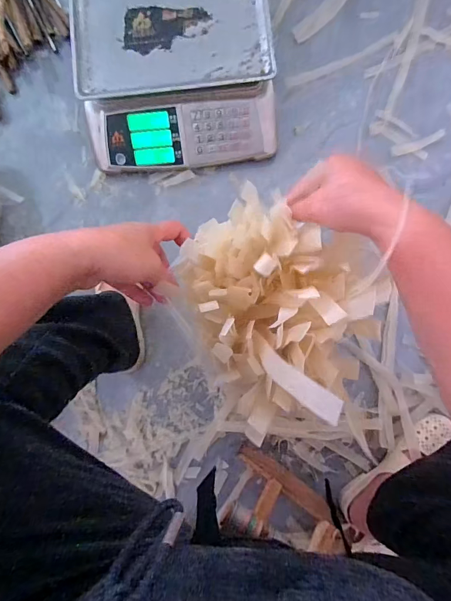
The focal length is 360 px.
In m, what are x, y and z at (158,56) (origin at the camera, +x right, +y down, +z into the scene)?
(-0.114, -0.419, 0.585)

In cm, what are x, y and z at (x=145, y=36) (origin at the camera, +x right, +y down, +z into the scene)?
(-13.7, -45.7, 58.7)

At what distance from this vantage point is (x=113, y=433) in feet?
2.219

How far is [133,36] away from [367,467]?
2.813 feet

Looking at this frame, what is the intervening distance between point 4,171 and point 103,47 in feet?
1.013

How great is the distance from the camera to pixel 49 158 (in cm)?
70.9

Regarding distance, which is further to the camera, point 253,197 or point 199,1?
point 199,1

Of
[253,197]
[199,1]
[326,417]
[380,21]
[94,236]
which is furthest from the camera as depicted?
[380,21]

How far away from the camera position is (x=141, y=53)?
0.586 meters

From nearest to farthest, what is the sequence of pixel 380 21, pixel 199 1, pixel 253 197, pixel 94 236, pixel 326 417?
pixel 326 417
pixel 94 236
pixel 253 197
pixel 199 1
pixel 380 21

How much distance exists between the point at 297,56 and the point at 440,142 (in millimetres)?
335

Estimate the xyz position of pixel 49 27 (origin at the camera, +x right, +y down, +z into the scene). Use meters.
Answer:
(-0.352, -0.546, 0.685)

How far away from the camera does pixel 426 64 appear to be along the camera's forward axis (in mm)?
653

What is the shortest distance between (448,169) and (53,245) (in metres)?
0.716

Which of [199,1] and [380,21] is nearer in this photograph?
[199,1]

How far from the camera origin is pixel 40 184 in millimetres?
711

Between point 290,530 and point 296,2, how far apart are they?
101.0 centimetres

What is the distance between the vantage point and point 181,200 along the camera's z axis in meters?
0.701

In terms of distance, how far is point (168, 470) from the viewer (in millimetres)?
667

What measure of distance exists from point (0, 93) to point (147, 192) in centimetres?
36.1

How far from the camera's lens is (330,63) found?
2.234ft

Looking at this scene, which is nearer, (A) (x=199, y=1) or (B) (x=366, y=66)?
(A) (x=199, y=1)

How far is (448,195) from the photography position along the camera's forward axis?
65.4 cm
